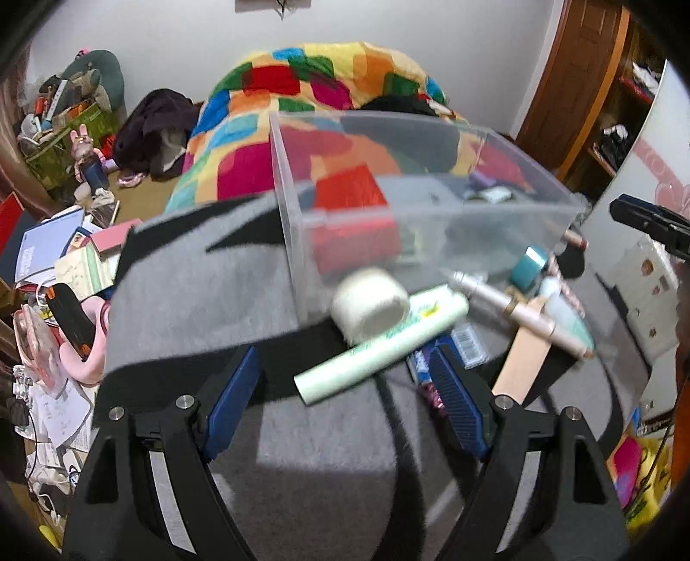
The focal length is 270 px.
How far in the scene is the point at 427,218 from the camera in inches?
4.80

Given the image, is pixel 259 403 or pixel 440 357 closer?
pixel 440 357

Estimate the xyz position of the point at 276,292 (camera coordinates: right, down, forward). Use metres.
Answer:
(-0.044, 0.009, 0.167)

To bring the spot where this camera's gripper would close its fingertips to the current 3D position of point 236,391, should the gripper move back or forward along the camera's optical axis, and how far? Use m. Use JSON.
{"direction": "back", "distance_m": 0.045}

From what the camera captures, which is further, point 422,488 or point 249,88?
point 249,88

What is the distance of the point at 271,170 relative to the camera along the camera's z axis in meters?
0.366

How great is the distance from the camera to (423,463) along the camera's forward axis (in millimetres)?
108

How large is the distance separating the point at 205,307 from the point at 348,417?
0.358ft

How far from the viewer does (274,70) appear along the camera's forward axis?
55.5cm

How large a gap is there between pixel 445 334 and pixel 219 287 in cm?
14.6

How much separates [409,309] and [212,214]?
18.9cm

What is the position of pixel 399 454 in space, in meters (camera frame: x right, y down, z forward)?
(0.027, 0.089, 0.111)

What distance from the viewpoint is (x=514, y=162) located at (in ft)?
0.766

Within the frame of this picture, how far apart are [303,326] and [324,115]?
18.3 cm

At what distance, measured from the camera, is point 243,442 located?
108 mm

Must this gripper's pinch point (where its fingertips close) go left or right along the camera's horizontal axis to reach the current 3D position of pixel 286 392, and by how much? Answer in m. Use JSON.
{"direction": "left", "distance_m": 0.031}

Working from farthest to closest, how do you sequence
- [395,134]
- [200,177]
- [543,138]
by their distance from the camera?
[543,138] > [200,177] > [395,134]

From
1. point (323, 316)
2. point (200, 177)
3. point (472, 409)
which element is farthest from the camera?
point (200, 177)

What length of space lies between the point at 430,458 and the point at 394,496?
0.028 metres

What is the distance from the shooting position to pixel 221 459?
100mm

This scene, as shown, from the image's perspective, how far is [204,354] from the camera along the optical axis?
133mm

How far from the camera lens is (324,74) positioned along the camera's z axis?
618mm

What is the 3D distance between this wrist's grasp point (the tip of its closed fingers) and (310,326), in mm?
32

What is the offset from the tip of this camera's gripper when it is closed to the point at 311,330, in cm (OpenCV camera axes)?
(-2.0, -0.4, 2.3)

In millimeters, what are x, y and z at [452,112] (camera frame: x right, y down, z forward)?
(360, -559, 713)

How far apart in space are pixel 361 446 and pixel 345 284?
0.085 meters

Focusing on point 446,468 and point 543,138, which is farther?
point 543,138
